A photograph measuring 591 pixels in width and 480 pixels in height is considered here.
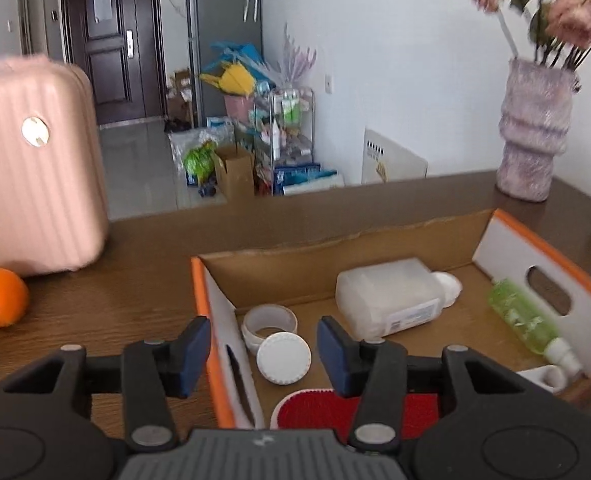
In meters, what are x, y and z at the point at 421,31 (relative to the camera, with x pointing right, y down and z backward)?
(0.424, -0.672, -1.065)

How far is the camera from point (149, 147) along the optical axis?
3294 mm

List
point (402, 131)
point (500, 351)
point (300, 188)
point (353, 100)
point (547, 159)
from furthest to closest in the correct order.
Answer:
point (300, 188) → point (353, 100) → point (402, 131) → point (547, 159) → point (500, 351)

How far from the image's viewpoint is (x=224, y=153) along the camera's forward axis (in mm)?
2339

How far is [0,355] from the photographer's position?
269 millimetres

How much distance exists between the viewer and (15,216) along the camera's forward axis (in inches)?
12.64

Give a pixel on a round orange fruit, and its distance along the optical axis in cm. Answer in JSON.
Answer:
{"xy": [0, 297], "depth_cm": 28.6}

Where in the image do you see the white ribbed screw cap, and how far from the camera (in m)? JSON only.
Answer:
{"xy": [284, 358], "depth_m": 0.270}

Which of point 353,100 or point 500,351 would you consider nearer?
point 500,351

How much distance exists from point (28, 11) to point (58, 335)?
3.792 meters

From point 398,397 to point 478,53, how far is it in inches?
42.29

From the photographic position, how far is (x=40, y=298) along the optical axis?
0.345 metres

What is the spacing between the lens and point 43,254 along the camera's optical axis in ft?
1.163

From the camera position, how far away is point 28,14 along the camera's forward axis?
7.987ft

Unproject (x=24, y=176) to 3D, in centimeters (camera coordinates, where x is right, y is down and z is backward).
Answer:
(-26.9, -6.2, -30.7)

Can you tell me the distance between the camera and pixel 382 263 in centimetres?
36.3

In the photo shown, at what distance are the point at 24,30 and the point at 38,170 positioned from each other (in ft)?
11.061

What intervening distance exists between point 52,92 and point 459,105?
1.038 meters

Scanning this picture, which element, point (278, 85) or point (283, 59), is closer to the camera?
point (278, 85)
